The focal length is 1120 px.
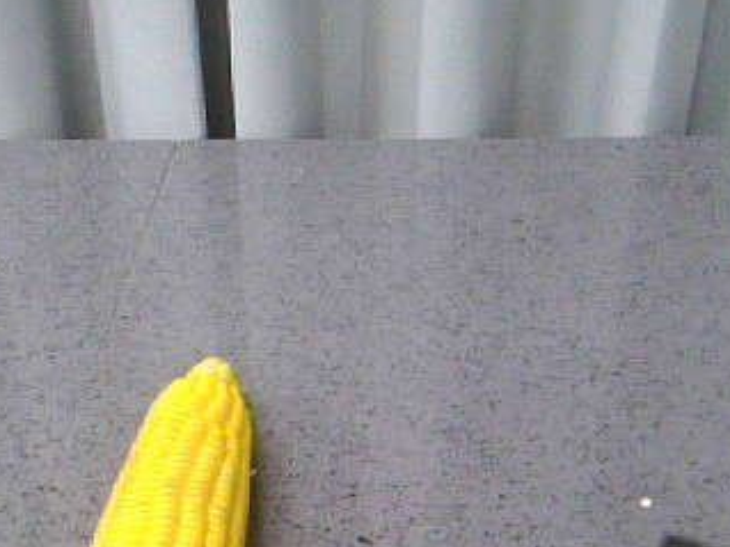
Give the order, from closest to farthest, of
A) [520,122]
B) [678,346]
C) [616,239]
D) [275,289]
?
1. [678,346]
2. [275,289]
3. [616,239]
4. [520,122]

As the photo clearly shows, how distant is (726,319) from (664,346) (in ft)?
0.129

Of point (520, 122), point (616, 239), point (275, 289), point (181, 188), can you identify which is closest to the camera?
point (275, 289)

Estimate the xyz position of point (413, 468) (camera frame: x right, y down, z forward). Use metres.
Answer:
(0.019, 0.076, 0.440)

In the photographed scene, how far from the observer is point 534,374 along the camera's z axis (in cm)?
49.7

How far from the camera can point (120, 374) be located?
49.3 centimetres

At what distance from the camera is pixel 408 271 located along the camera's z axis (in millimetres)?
576

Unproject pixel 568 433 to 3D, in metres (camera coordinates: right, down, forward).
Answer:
(0.082, 0.065, 0.462)

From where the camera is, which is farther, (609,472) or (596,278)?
(596,278)

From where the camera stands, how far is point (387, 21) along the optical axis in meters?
0.697

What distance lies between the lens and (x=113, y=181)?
26.15 inches

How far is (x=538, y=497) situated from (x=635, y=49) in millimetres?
358

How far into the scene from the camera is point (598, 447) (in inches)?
17.84

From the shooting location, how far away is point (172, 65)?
0.698 metres

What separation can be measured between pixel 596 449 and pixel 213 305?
197 mm

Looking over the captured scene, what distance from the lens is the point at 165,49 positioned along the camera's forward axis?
27.27 inches

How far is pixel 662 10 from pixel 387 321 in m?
0.277

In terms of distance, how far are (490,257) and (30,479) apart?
0.266 meters

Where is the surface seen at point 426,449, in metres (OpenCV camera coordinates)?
(0.025, 0.071, 0.450)

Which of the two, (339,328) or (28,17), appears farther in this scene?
(28,17)

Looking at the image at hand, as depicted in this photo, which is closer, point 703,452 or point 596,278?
point 703,452

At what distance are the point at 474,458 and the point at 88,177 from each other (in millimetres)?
333

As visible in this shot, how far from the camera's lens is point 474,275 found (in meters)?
0.571
